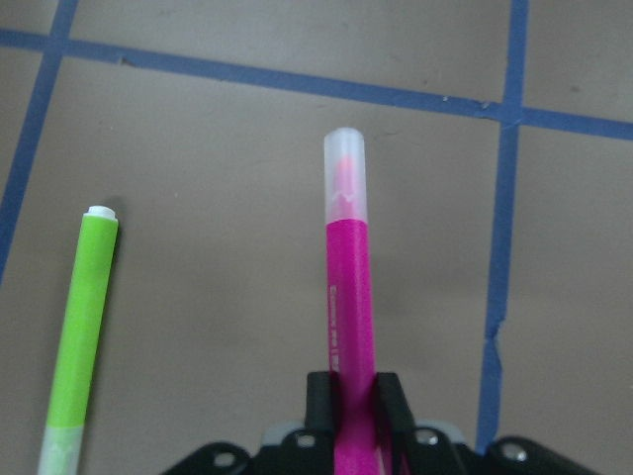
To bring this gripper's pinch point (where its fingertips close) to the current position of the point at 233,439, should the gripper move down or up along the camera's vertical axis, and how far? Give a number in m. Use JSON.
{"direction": "down", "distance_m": 0.033}

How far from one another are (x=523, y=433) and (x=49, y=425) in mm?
209

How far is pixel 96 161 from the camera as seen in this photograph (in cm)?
22.9

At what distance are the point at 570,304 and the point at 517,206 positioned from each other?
0.053 metres

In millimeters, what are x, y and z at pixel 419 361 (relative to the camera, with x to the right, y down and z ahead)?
(47, 58, 214)

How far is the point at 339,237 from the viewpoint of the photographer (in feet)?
0.530

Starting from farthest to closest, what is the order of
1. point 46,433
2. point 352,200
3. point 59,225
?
point 59,225
point 46,433
point 352,200

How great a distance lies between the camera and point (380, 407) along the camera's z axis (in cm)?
14.1

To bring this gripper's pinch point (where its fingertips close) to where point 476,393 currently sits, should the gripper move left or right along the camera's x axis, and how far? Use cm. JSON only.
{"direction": "right", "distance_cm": 6.1}

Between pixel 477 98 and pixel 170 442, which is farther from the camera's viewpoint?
pixel 477 98

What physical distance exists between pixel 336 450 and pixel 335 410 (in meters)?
0.012

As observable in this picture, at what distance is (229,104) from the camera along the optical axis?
23.6 centimetres

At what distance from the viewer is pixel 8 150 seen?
0.229m

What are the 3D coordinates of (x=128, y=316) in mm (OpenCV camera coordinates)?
(-89, 37, 215)

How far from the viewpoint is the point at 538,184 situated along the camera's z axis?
23.1 centimetres

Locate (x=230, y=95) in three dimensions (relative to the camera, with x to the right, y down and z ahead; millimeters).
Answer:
(-45, -73, 237)

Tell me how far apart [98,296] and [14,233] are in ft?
0.186

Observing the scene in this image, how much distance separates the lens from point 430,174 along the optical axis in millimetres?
231

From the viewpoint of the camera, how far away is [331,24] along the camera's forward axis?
0.246m

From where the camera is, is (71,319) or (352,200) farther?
(71,319)

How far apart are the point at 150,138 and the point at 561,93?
8.41 inches

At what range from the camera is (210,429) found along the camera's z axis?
0.206m

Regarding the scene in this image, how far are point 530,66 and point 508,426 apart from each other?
0.596 ft

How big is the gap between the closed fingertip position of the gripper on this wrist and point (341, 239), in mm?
57

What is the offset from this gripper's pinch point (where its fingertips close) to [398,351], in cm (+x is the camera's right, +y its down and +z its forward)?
(2.5, -0.4, 5.4)

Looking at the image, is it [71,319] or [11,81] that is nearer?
[71,319]

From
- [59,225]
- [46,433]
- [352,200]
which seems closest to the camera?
[352,200]
